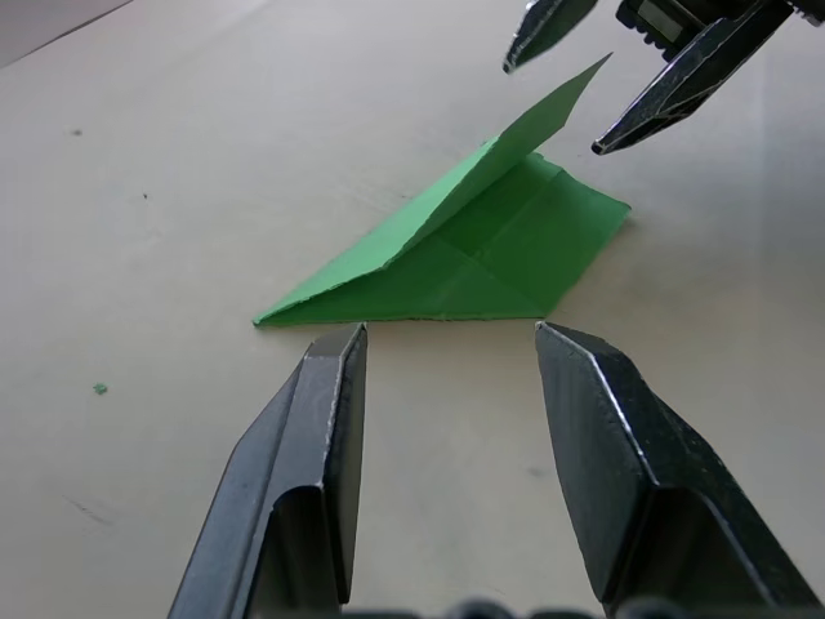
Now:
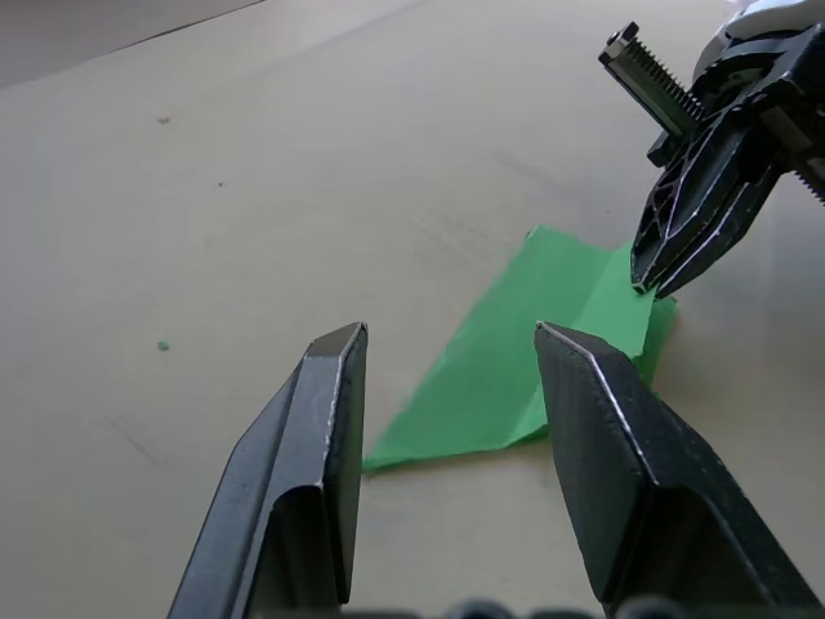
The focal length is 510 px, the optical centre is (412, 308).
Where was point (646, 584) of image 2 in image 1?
on the gripper
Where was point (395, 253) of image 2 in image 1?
[346, 240]
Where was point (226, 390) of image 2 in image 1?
[175, 426]
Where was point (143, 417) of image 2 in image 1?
[87, 473]
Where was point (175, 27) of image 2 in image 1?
[74, 25]
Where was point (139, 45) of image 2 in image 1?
[36, 52]
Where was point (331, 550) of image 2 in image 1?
on the gripper
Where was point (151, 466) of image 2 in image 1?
[101, 527]
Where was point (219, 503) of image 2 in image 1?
on the gripper
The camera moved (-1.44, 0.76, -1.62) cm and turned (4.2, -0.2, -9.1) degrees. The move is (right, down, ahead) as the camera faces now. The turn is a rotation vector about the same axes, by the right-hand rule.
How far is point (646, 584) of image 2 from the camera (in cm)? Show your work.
Same point in image 1: it moves with the camera, so can't triangulate
Depth by eye ≈ 6.5 cm
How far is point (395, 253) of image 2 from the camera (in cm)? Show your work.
Same point in image 1: (346, 240)
Lens distortion: small
Without the rotation = (346, 240) rotated by (-4.2, 0.2, 9.1) degrees = (357, 268)
Shift in x = 357 - 395 = -38 px
Pixels from centre = 357 - 412 = -55 px
Depth = (focal length × move right - pixels from centre × move ahead) / shift = (510 × (-1.44) - (-55) × (-1.62)) / (-38) = (-734.4 - 89.1) / (-38) = -823.5 / (-38) = 21.7 cm
